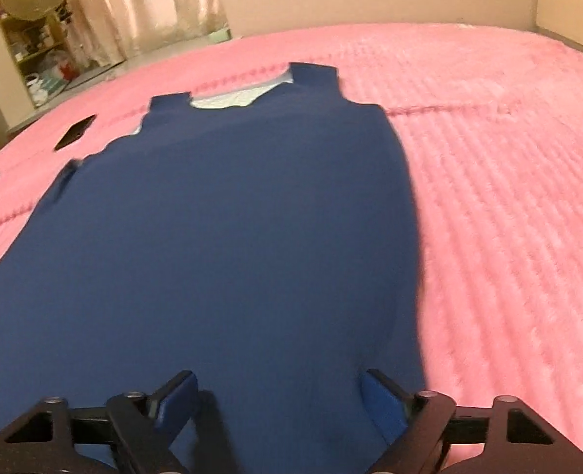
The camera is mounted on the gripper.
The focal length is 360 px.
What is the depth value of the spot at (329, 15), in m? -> It's 1.153 metres away.
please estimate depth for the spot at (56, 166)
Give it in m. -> Depth: 0.568 metres.
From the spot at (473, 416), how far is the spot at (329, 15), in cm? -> That's roughly 137.7 centimetres.
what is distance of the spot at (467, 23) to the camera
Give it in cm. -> Approximately 100.5 centimetres.
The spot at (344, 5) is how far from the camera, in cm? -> Around 111.0 centimetres.
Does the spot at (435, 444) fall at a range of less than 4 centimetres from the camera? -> no
